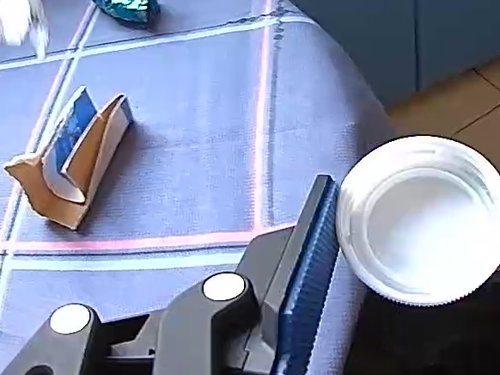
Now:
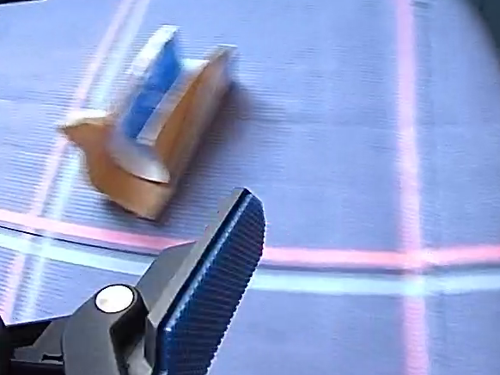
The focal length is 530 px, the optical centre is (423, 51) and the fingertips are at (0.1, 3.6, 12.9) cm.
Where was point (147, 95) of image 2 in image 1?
[69, 139]
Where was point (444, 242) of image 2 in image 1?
[282, 220]
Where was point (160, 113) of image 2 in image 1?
[75, 150]
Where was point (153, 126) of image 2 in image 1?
[72, 161]
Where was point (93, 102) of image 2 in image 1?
[35, 152]
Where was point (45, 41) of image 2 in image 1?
[4, 114]
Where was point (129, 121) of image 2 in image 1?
[56, 160]
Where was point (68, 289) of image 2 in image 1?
[23, 288]
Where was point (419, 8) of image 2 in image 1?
[276, 40]
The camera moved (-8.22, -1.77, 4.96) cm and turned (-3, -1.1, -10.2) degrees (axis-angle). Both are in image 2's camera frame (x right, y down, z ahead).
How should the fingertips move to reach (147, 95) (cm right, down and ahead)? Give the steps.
Same point in image 1: (69, 139)
Lens distortion: too large to triangulate
Estimated depth ≈ 19.7 cm
Right of the camera ≈ -11.4 cm
Down from the camera ≈ 1.8 cm
From the fingertips = (right, down, depth) − fingertips = (-11.4, 1.8, 19.7) − (0.1, 3.6, 12.9) = (-11.5, -1.8, 6.8) cm
Between the fingers? no
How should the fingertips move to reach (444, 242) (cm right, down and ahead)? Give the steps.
Same point in image 1: (282, 220)
Lens distortion: too large to triangulate
Estimated depth ≈ 19.3 cm
Right of the camera ≈ 0.8 cm
Down from the camera ≈ 7.3 cm
From the fingertips = (right, down, depth) − fingertips = (0.8, 7.3, 19.3) − (0.1, 3.6, 12.9) = (0.7, 3.7, 6.4) cm
Between the fingers? no
